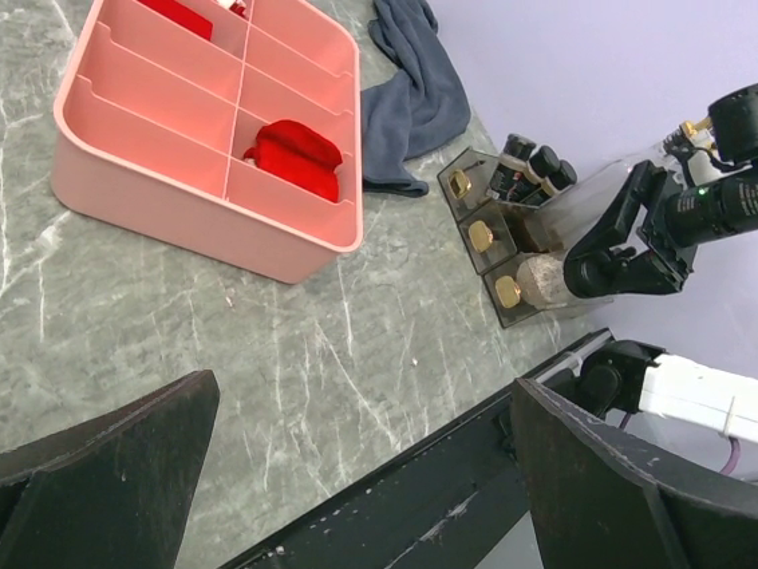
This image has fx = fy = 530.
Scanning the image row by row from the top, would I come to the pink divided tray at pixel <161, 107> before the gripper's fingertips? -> yep
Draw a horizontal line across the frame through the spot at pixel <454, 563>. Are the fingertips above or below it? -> above
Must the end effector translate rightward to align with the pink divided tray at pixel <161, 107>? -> nope
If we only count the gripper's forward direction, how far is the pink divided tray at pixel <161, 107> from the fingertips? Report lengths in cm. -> 33.9 centimeters
